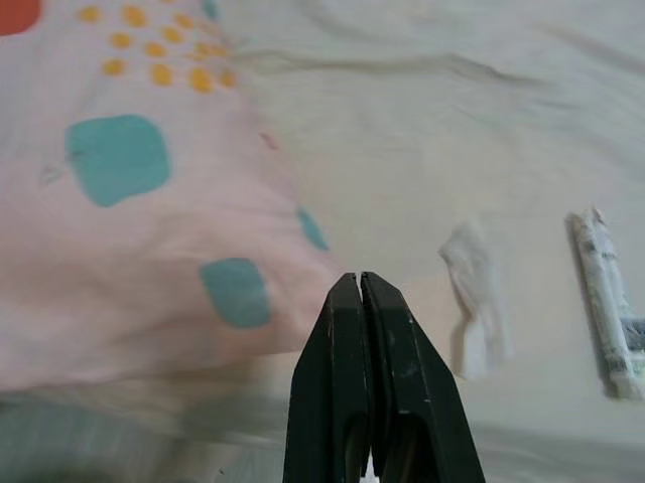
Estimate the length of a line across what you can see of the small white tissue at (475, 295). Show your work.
Actual size ≈ 11.9 cm
Opposite edges: (465, 224), (486, 373)
Size in pixels = √((486 - 465)² + (373 - 224)²) = 150 px
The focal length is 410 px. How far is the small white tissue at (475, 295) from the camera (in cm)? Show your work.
Distance = focal length · actual size / size in pixels = 410 · 11.9 / 150 = 32.5 cm
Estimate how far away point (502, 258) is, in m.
0.331
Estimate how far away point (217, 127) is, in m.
0.216
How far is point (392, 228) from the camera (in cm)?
33.6
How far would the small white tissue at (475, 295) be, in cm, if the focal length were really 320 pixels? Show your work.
Distance = focal length · actual size / size in pixels = 320 · 11.9 / 150 = 25.4 cm
